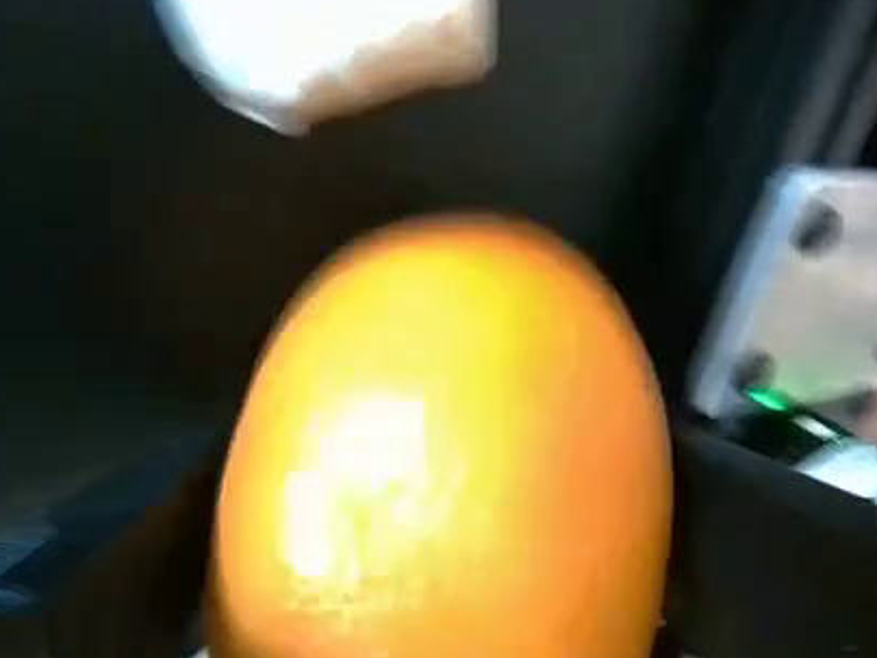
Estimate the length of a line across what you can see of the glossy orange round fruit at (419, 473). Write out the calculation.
Physical size ≈ 5.3 cm
Endpoints: (224, 473), (671, 473)
Apparent size = 671 − 224 = 447 px
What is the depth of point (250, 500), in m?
0.075
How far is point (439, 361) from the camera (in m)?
0.072
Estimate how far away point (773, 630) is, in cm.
7.9
